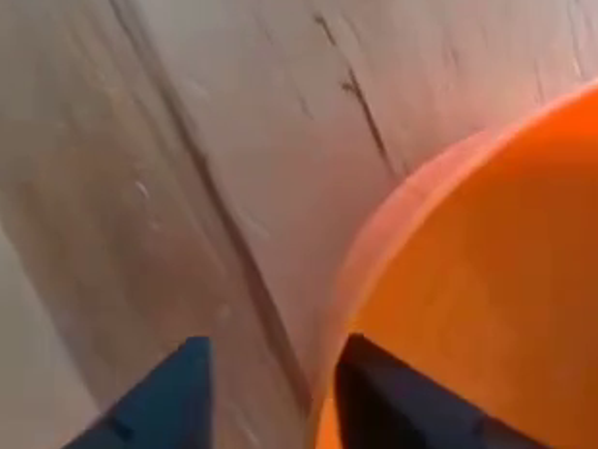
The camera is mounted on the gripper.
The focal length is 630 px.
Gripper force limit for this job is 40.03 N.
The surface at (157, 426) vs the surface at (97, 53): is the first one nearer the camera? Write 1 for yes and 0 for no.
1

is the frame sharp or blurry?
Blurry and low detail

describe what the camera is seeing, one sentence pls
A blurry close-up of a round-rimmed orange container on a worn wooden surface, with dark gripper fingertips at the bottom edge.

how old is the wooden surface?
Its age can't be told from a photo.

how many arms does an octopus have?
Eight

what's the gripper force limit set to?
40.03 N

